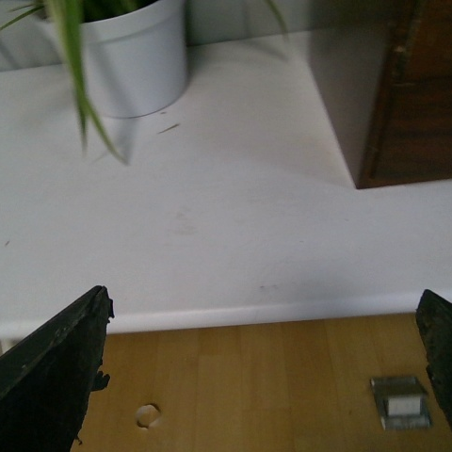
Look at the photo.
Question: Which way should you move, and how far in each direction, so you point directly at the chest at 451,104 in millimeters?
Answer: 166 right; 8 up

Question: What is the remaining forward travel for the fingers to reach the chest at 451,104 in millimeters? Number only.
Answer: 219

